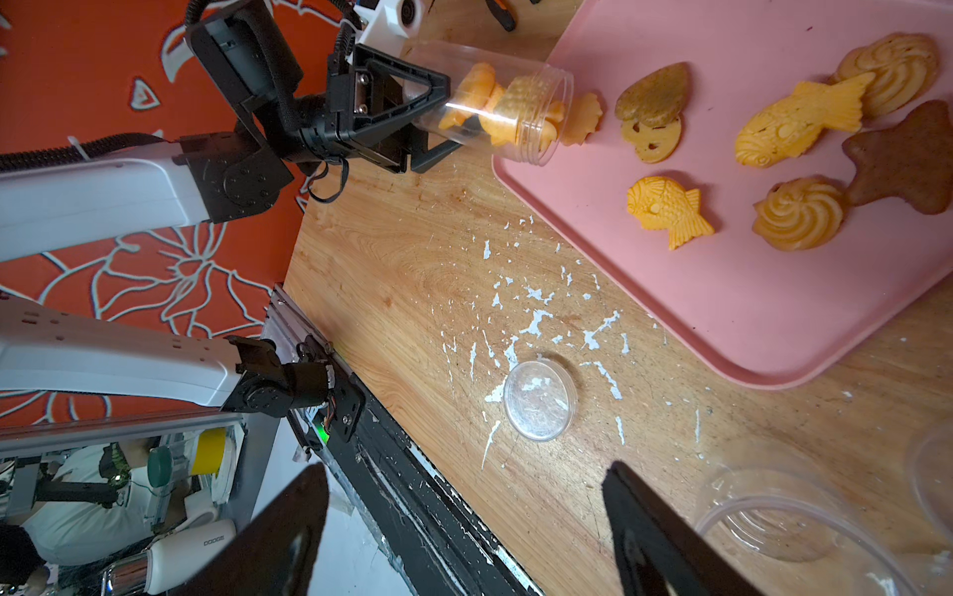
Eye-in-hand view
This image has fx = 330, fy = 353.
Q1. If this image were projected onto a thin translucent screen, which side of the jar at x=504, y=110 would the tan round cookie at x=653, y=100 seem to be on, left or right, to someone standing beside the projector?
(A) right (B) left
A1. A

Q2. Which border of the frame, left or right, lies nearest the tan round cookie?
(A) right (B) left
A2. A

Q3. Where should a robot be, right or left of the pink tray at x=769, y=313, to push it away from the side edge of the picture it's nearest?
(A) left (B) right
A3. B

